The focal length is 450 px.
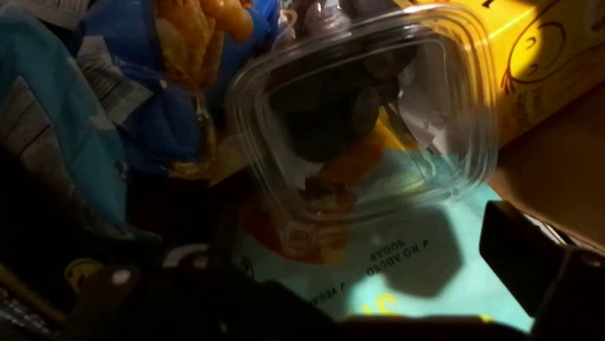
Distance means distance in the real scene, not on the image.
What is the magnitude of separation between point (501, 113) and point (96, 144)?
229 mm

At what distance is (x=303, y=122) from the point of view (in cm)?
25.9

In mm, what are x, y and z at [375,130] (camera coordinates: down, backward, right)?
(-26, -289, 46)

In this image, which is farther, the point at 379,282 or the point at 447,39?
the point at 379,282

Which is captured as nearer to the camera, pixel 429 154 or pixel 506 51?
pixel 506 51

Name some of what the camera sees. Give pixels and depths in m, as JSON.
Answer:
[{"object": "blue bag", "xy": [169, 98], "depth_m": 0.211}, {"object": "yellow snack box", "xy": [546, 19], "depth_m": 0.233}]

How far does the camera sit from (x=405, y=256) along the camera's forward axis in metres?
0.252

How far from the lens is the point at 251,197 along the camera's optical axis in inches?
11.68

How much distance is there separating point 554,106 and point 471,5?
10.1 centimetres

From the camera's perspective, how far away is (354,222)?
0.886 ft

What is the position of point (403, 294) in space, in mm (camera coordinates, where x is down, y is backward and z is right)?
(67, -246, 54)

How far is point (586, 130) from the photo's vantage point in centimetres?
28.7

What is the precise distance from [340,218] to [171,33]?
0.143 metres

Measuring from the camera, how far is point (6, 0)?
0.202 metres

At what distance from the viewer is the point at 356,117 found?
27.3cm

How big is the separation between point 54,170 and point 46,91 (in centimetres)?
3.6

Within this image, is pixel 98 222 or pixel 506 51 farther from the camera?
pixel 506 51

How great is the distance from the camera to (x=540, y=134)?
0.992 ft
